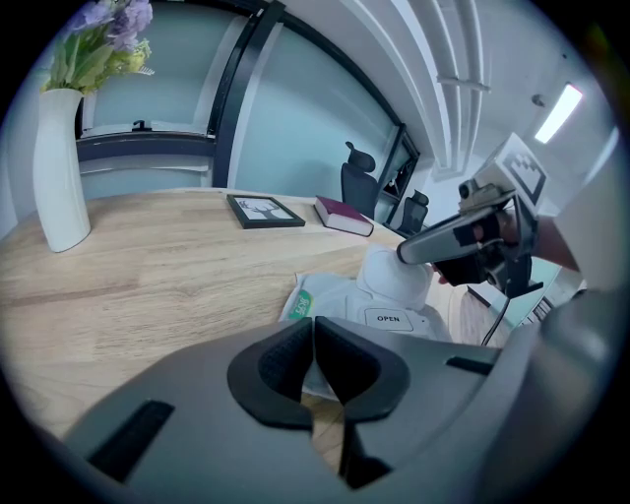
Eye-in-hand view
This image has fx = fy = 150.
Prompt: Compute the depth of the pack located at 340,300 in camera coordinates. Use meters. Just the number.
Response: 0.134

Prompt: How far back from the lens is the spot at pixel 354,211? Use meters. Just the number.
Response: 0.530

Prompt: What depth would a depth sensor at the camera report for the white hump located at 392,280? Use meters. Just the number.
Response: 0.150

